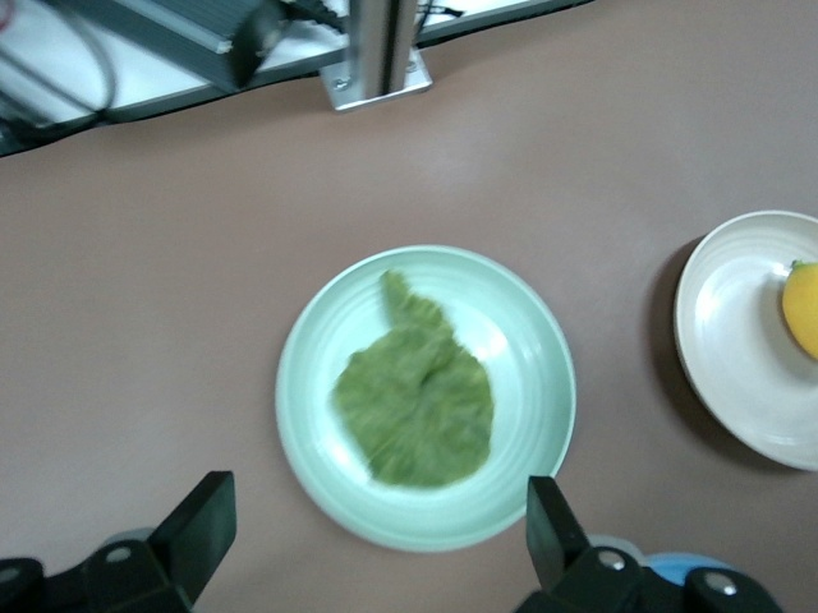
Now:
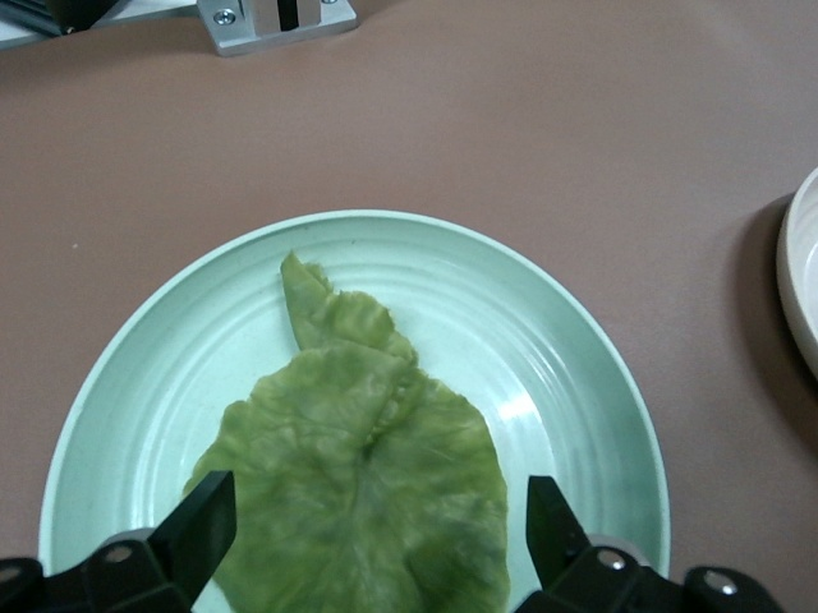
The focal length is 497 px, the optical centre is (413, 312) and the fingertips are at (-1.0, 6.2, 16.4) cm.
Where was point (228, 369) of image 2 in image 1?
[352, 332]
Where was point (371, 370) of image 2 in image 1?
[428, 341]
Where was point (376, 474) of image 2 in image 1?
[428, 393]
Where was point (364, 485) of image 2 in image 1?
[423, 397]
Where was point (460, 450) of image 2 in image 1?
[471, 385]
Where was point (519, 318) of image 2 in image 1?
[513, 314]
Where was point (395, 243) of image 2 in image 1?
[446, 265]
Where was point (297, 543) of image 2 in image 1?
[389, 422]
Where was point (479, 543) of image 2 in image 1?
[477, 430]
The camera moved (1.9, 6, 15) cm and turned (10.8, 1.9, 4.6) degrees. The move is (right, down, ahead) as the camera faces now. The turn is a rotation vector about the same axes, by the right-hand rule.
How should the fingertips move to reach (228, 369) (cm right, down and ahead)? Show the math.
Same point in image 1: (352, 332)
Lens distortion: small
With the camera's turn undone = (352, 332) rotated by (-10.8, -1.9, -4.6) degrees = (339, 434)
Disparity in x = 339 − 228 = 111 px
Pixels from centre = 339 − 413 = -74 px
Depth = (focal length × move right − pixels from centre × move ahead) ÷ disparity = (497 × 1.9 − (-74) × 15) ÷ 111 = (944.3 − (-1110)) ÷ 111 = 2054.3 ÷ 111 = 18.5 cm
Right of the camera = (x − centre x) × depth ÷ focal length = (228 − 413) × 18.5 ÷ 497 = -6.9 cm
Down from the camera = (y − centre y) × depth ÷ focal length = (369 − 312) × 18.5 ÷ 497 = 2.1 cm
From the fingertips = (right, down, depth) − fingertips = (-6.9, 2.1, 18.5) − (-1.0, 6.2, 16.4) = (-5.9, -4.1, 2.1) cm
Between the fingers? no
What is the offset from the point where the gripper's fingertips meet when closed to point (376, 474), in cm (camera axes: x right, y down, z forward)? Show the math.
Same point in image 1: (428, 393)
Lens distortion: small
With the camera's turn undone = (428, 393) rotated by (-10.8, -1.9, -4.6) degrees = (422, 492)
Disparity in x = 422 − 376 = 46 px
Pixels from centre = 422 − 413 = 9 px
Depth = (focal length × move right − pixels from centre × move ahead) ÷ disparity = (497 × 1.9 − 9 × 15) ÷ 46 = (944.3 − 135) ÷ 46 = 809.3 ÷ 46 = 17.6 cm
Right of the camera = (x − centre x) × depth ÷ focal length = (376 − 413) × 17.6 ÷ 497 = -1.3 cm
Down from the camera = (y − centre y) × depth ÷ focal length = (474 − 312) × 17.6 ÷ 497 = 5.7 cm
From the fingertips = (right, down, depth) − fingertips = (-1.3, 5.7, 17.6) − (-1.0, 6.2, 16.4) = (-0.3, -0.5, 1.2) cm
Between the fingers? maybe
